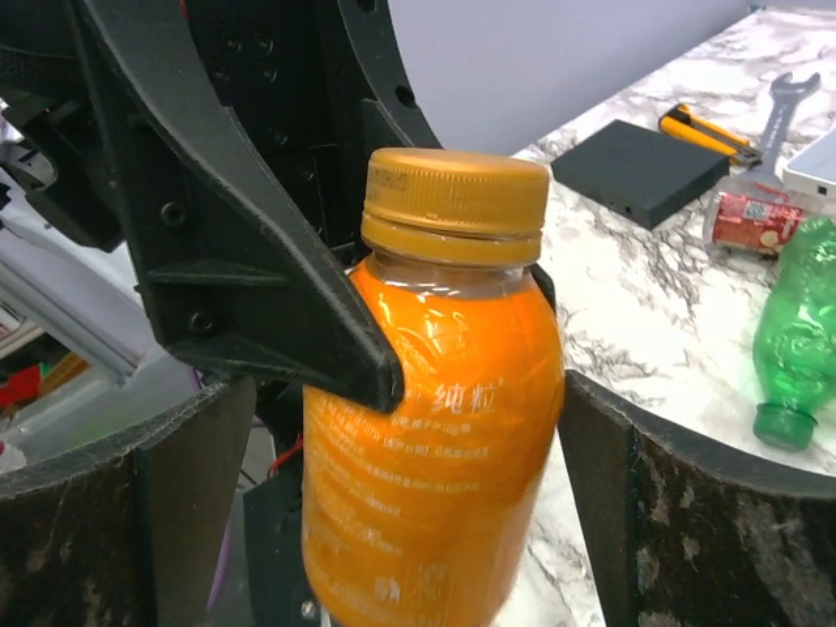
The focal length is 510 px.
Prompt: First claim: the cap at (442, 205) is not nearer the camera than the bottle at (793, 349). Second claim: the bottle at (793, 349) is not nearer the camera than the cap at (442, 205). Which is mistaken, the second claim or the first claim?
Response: the first claim

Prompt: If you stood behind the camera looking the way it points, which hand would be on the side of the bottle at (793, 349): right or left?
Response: right

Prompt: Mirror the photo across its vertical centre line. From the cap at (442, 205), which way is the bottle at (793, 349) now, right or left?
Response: left

